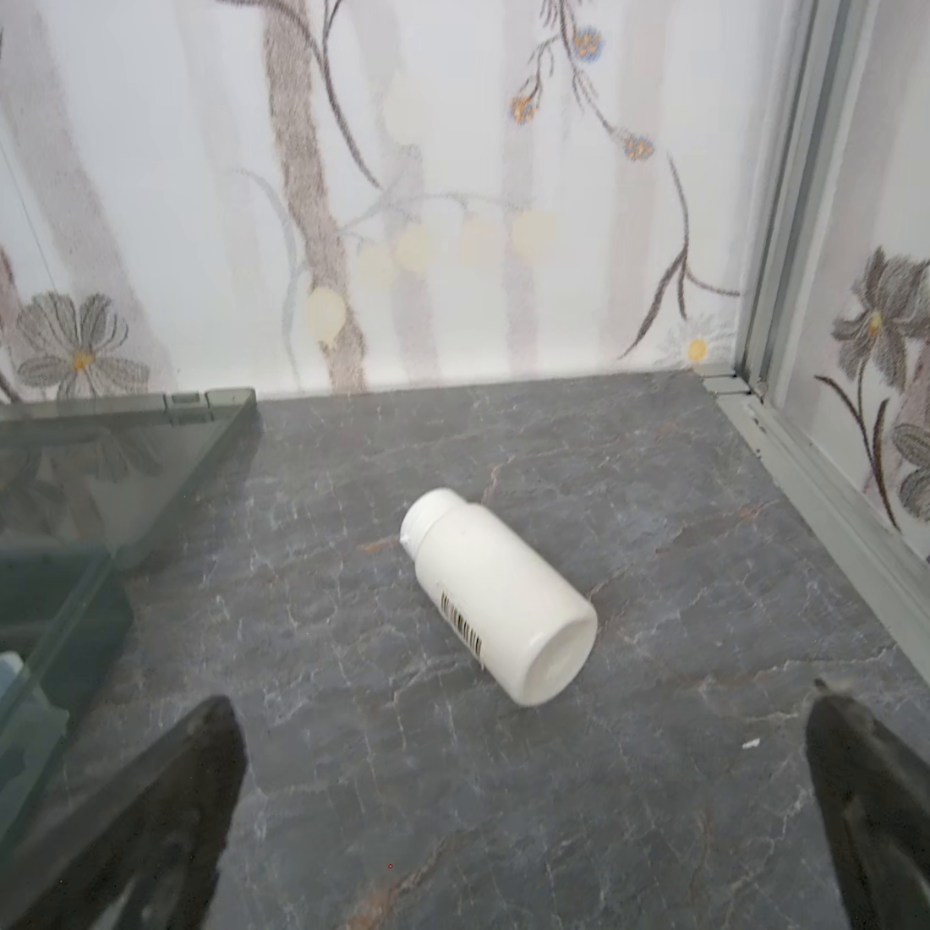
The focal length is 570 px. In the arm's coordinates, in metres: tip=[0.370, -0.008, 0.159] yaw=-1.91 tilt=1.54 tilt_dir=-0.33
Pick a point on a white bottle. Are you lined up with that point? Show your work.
White bottle: pixel (527, 625)
Spot straight below the gripper: below the image
Offset right in the image ≈ 0.000 m
Offset up in the image ≈ 0.107 m
Image right, in the arm's axes = (cos(yaw), sin(yaw)) = (cos(-1.91), sin(-1.91)) = (-0.333, -0.943)
Image up, in the arm's axes = (-sin(yaw), cos(yaw)) = (0.943, -0.333)
Move = offset right × image right + offset up × image up = 0.000 × (-0.333, -0.943) + 0.107 × (0.943, -0.333) = (0.101, -0.036) m
Target = tip + move = (0.370, -0.008) + (0.101, -0.036) = (0.471, -0.044) m
Distance to move = √(0.101² + (-0.036)²) = 0.107 m
Lined up (within 0.02 m)? 0.107 ≥ 0.02, so no
